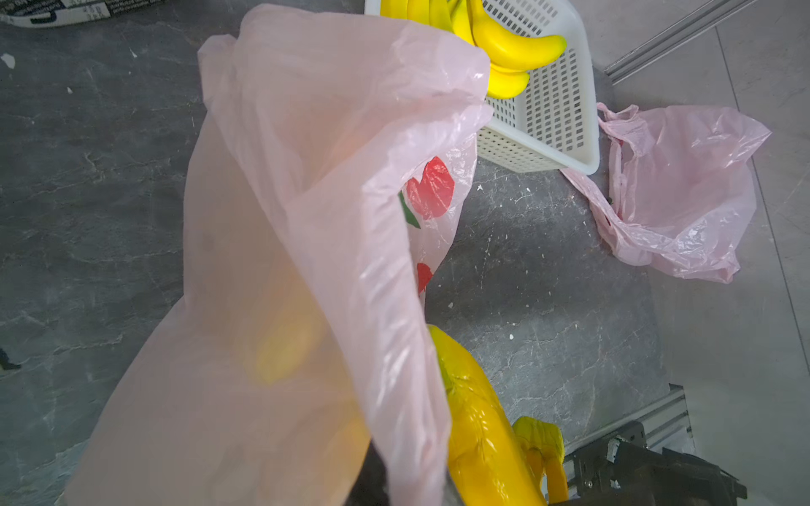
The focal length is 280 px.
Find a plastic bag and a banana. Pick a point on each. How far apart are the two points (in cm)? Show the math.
Plastic bag: at (673, 224), depth ≈ 49.9 cm
Banana: at (521, 53), depth ≈ 37.2 cm
Gap in the image plane ≈ 38.0 cm
Depth gap = 49.9 - 37.2 = 12.7 cm
Distance = sqrt(gap in the image plane^2 + depth gap^2) = sqrt(38.0^2 + 12.7^2) = 40.1 cm
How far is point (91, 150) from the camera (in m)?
0.217
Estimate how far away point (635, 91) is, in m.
0.730
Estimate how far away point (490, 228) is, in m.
0.412
